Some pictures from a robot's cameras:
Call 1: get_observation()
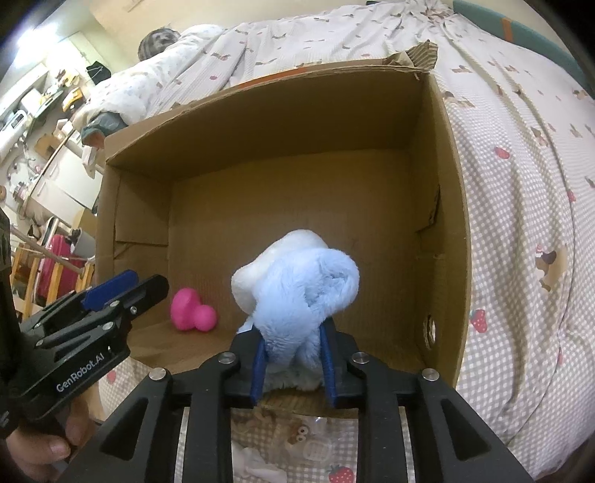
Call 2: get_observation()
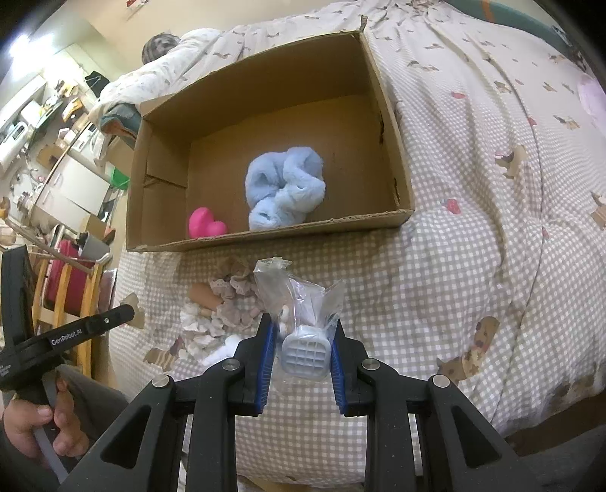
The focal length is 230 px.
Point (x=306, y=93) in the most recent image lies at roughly 0.23 m from the camera.
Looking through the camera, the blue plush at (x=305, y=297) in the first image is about 0.10 m away.
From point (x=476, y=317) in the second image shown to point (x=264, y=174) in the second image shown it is 0.22 m.
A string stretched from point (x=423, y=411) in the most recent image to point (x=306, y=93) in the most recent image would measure 0.31 m.
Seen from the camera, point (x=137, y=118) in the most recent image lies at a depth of 0.43 m.
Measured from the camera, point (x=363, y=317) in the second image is 0.18 m away.
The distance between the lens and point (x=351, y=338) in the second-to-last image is 0.09 m.
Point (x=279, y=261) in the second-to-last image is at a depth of 0.11 m.
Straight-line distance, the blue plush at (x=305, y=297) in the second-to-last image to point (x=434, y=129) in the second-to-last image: 0.11 m.
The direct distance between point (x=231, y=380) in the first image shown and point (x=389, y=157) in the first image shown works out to 0.20 m.
